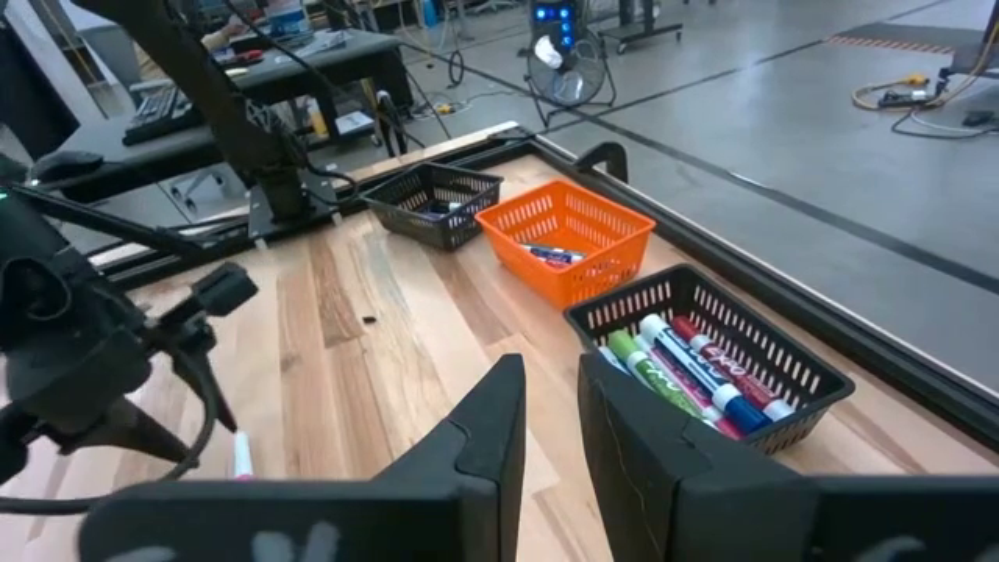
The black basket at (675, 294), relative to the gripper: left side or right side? right
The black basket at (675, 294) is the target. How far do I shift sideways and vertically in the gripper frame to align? right: 127 millimeters, down: 93 millimeters
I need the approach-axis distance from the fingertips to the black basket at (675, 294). 277 millimeters
